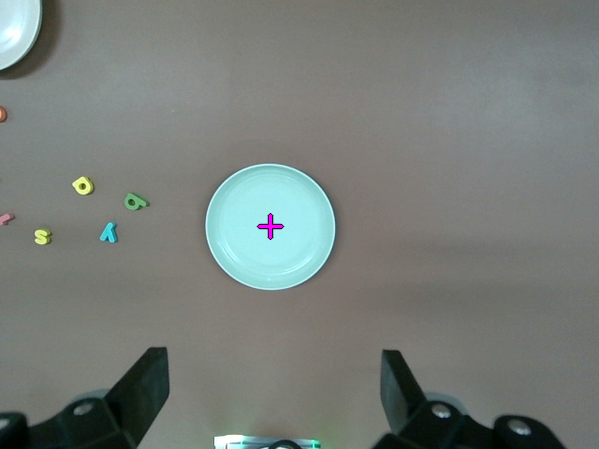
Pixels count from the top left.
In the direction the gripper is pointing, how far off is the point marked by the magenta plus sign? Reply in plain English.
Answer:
Projected onto the approach axis, the distance from the fingertips to the point marked by the magenta plus sign comes to 41.6 centimetres.
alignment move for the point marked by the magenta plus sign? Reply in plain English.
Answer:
The lateral and vertical move bringing the gripper in line with the point marked by the magenta plus sign is 3.6 centimetres to the left and 1.0 centimetres up.
